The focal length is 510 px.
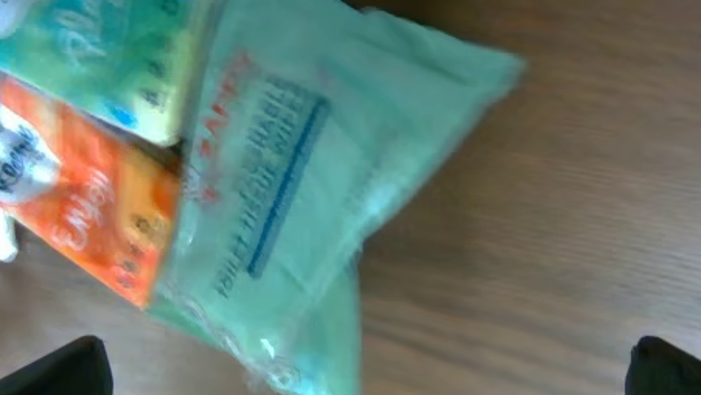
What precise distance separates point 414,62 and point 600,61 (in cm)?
5.5

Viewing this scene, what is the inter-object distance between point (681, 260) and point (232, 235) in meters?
0.133

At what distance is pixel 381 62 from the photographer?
0.124 metres

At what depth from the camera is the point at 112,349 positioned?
0.736 feet

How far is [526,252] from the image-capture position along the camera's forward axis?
0.529 ft

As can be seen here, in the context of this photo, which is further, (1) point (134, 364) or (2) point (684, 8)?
(1) point (134, 364)

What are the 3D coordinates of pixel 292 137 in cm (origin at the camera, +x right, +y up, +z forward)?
(-1.4, 1.5, 12.6)

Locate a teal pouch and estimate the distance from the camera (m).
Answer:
(302, 199), 0.127 m

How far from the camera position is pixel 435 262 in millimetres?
170

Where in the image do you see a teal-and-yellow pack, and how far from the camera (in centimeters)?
[100,11], 13.6 centimeters

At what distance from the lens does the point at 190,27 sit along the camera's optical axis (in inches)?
5.29

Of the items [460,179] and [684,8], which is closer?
[684,8]

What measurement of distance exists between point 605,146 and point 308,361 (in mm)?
106

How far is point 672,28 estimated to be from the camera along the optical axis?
0.423ft

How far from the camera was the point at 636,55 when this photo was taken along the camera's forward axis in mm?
133

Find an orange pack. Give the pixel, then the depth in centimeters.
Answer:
[76,207], 16.6 centimeters

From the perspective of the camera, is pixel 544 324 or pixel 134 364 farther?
pixel 134 364

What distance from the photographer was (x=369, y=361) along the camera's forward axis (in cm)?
19.2

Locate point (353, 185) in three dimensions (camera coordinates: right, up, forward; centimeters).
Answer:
(0.1, 0.3, 12.1)
